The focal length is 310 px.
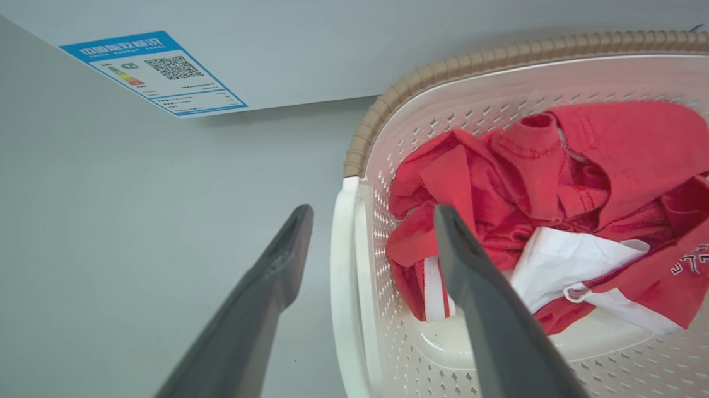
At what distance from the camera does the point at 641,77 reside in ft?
0.540

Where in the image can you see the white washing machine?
(409,21)

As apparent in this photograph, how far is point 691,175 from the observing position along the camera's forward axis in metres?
0.175

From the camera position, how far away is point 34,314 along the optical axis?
0.300 metres

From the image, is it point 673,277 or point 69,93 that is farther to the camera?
point 69,93

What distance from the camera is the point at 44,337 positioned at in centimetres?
29.6

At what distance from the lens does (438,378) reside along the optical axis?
0.751 feet

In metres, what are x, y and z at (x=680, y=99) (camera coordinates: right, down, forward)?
(0.205, -0.063, 0.175)

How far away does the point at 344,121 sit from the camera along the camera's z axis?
302mm

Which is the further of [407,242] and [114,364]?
[114,364]

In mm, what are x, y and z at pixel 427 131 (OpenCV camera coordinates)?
(45, -42, 188)

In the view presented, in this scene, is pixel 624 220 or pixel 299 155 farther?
pixel 299 155

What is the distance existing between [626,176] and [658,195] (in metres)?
0.028

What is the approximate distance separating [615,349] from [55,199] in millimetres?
539

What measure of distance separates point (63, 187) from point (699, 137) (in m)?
0.538

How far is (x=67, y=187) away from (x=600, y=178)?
463mm

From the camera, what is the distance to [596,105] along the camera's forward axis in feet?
0.599

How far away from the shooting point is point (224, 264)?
29.8 centimetres
